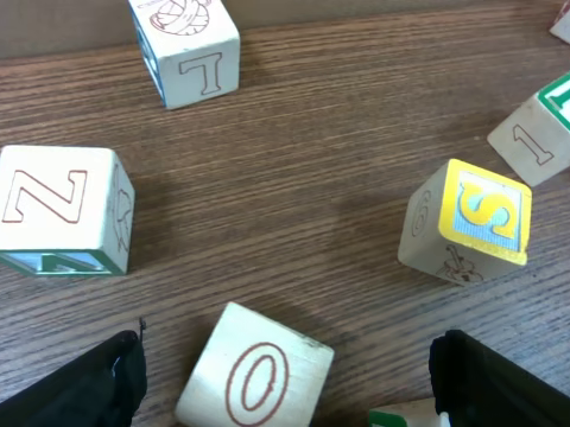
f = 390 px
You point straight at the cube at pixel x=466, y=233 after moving 5.3 cm to the right and 1.7 cm up.
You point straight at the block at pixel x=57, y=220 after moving 6.2 cm to the left and 2.6 cm up.
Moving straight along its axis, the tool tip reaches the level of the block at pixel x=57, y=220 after 1.9 cm.
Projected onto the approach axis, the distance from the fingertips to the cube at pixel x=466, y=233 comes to 3.1 cm.
